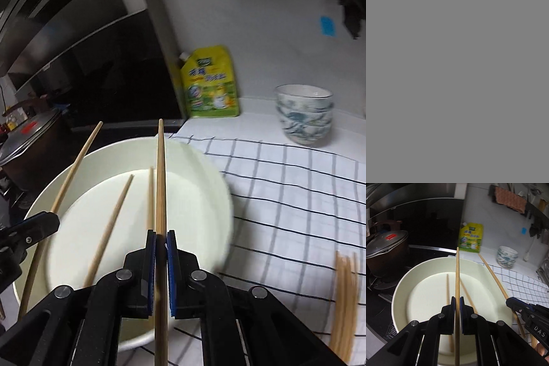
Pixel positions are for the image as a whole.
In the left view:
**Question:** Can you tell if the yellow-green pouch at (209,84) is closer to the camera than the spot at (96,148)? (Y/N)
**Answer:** Y

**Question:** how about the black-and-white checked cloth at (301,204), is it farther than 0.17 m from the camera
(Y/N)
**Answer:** Y

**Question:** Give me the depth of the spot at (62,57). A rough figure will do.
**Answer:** roughly 0.42 m

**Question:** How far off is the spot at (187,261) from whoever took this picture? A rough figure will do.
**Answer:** roughly 0.09 m

